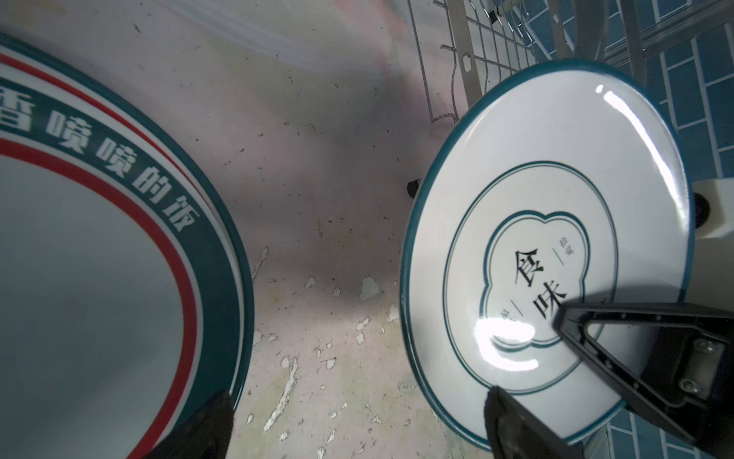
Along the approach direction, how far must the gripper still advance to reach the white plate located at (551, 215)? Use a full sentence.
Ignoring sideways offset, the white plate located at (551, 215) is ahead of the fingertips along the approach axis by 2.7 inches.
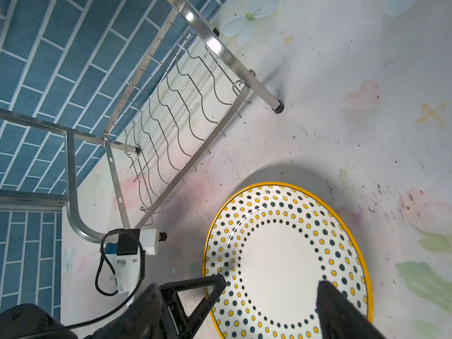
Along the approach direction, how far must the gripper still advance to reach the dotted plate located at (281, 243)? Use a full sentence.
Ignoring sideways offset, the dotted plate located at (281, 243) is ahead of the fingertips along the approach axis by 5.6 inches.
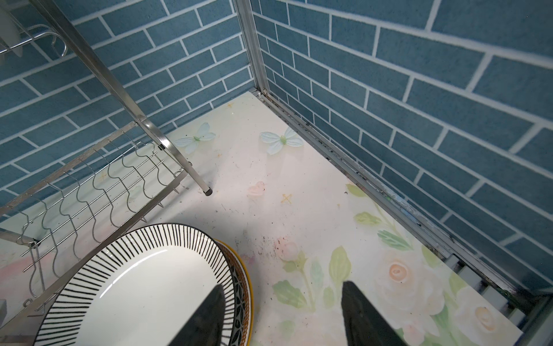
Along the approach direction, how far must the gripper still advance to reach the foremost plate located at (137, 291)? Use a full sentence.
Ignoring sideways offset, the foremost plate located at (137, 291) is ahead of the fingertips along the approach axis by 4.7 inches.
